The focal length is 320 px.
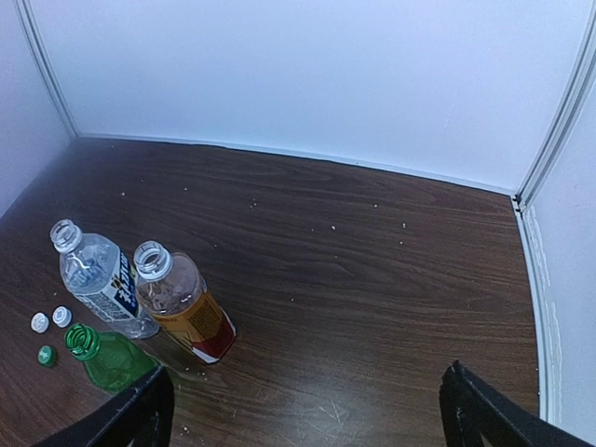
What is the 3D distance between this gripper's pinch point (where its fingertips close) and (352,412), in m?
0.27

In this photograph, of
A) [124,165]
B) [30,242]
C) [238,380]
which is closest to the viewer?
[238,380]

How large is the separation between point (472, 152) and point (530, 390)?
0.41 meters

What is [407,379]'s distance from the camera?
0.33m

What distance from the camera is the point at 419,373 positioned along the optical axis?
330mm

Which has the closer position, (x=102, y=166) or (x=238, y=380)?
(x=238, y=380)

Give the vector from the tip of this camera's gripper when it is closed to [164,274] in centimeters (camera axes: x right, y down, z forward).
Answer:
(-11.4, -1.2, 14.7)

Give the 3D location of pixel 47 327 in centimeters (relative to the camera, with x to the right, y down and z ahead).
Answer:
(-39.9, 16.5, 36.2)

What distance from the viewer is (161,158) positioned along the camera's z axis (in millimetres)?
624

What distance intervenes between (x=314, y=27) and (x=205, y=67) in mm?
228

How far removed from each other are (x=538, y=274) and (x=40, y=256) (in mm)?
882

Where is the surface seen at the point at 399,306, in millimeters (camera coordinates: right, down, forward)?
(128, 112, 393)

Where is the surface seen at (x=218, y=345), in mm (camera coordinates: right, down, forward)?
(-95, 140, 331)

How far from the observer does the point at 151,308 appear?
0.25 metres

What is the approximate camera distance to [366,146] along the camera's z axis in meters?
0.58

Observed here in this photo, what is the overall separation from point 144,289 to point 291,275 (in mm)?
220

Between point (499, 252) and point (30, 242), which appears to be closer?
point (499, 252)

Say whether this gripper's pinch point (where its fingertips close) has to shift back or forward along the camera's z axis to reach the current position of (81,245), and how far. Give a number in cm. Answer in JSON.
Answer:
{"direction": "forward", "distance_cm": 16.0}

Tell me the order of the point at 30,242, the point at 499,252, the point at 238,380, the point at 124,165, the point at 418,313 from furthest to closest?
the point at 124,165, the point at 30,242, the point at 499,252, the point at 418,313, the point at 238,380

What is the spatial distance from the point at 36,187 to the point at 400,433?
89.2 centimetres

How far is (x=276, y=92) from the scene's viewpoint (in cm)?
54.7

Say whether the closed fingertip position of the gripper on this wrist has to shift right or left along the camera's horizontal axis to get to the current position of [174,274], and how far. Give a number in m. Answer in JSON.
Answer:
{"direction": "left", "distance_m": 0.109}

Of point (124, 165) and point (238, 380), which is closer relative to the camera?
point (238, 380)

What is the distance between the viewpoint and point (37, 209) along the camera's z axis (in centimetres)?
54.1

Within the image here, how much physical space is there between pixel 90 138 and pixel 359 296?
806 mm

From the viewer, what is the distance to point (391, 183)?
54.9cm

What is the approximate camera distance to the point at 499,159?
0.51 m
